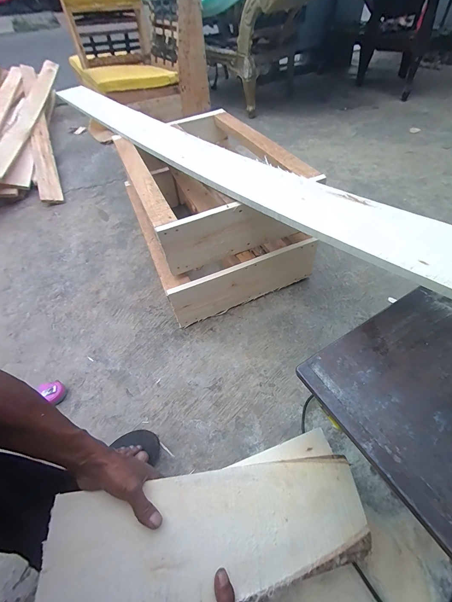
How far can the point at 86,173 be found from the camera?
146.7 centimetres

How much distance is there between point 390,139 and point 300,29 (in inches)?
37.30

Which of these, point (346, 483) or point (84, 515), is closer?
point (84, 515)

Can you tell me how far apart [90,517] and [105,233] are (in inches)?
40.91

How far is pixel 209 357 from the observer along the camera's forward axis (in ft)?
2.431

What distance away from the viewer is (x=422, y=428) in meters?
0.366

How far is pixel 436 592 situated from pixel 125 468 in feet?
1.788

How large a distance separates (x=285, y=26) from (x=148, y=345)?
1946 mm

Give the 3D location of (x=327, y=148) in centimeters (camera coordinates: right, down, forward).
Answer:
(57.2, -85.0, 148.6)

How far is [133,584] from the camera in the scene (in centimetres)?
33.2

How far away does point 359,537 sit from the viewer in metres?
0.394

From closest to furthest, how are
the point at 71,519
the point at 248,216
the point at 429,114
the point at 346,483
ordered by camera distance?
the point at 71,519, the point at 346,483, the point at 248,216, the point at 429,114

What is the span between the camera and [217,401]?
2.163ft

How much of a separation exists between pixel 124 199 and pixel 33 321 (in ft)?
2.311

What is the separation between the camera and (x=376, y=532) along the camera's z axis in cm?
46.0

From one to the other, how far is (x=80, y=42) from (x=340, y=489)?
244.4cm

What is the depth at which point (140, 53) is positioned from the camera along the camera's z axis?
6.057 ft

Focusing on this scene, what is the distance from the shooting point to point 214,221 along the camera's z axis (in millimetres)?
660

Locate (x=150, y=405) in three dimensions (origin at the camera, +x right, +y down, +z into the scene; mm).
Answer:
(-190, 268, 669)

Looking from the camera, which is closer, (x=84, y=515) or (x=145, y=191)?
(x=84, y=515)

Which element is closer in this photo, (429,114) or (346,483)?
(346,483)

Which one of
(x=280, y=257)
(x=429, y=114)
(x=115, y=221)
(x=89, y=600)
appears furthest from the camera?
(x=429, y=114)

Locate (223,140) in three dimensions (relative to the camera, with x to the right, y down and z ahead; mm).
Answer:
(-6, -677, 1143)
